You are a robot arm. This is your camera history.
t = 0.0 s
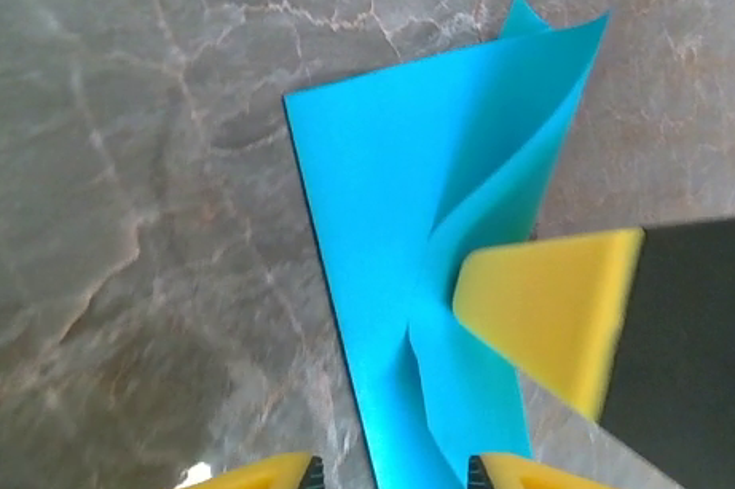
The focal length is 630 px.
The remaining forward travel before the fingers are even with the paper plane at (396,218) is 4.3 centimeters.
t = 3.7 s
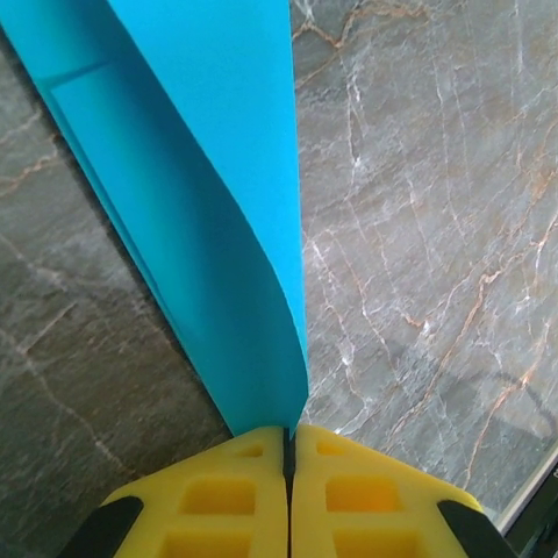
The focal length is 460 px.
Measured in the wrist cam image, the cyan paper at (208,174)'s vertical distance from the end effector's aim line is 5.6 centimeters up.
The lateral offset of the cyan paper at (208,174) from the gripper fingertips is 1.2 centimeters left.
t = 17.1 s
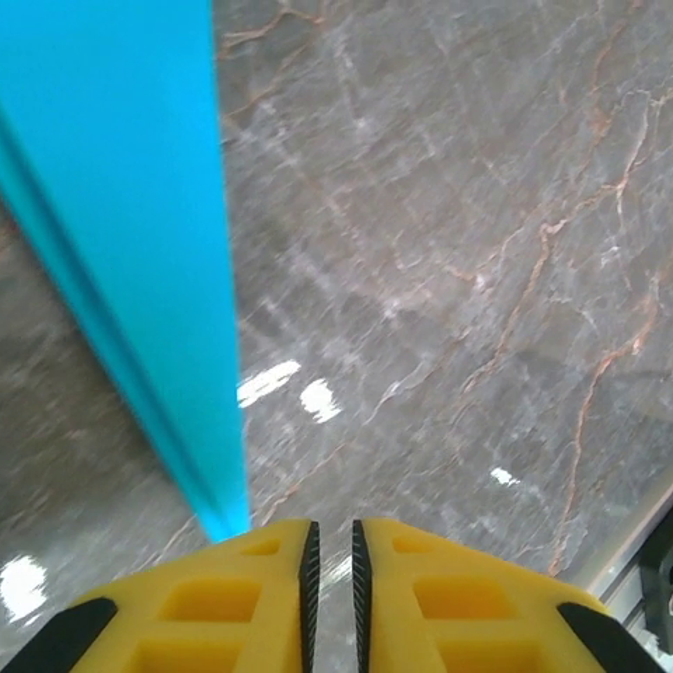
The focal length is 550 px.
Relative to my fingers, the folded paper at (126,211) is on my left.
